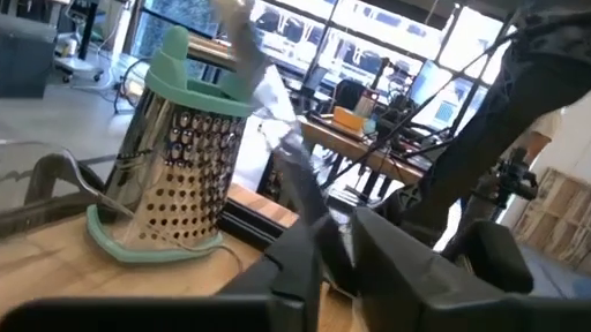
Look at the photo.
[request] What's the z-distance of the spot at (296,231) from the camera? (Unit: cm) A rough figure will do. Reply in plain English.
[reply] Looking through the camera, the spot at (296,231) is about 9 cm away.
[request] Of the spot at (493,96) and the spot at (301,48), which sits deeper in the scene? Reply in plain English.
[reply] Comparing the spot at (493,96) with the spot at (301,48), the object at greater depth is the spot at (301,48).
[request] what depth is the spot at (566,214) at
(Unit: cm) A rough figure will do. Reply in plain English.
[reply] Measured from the camera, the spot at (566,214) is 375 cm away.
[request] Which one is closer to the lens, the spot at (361,219) or the spot at (91,137), in this image? Reply in plain English.
[reply] In the comparison between the spot at (361,219) and the spot at (91,137), the closer to the camera is the spot at (361,219).
[request] From the spot at (206,265), how far is the spot at (566,214)? (Unit: cm) A rough figure will do. Reply in plain English.
[reply] Straight-line distance, the spot at (206,265) to the spot at (566,214): 440 cm.
[request] camera to the spot at (206,265) distance pls
(Unit: cm) A rough figure will do. Reply in plain English.
[reply] The estimated depth of the spot at (206,265) from the camera is 46 cm.
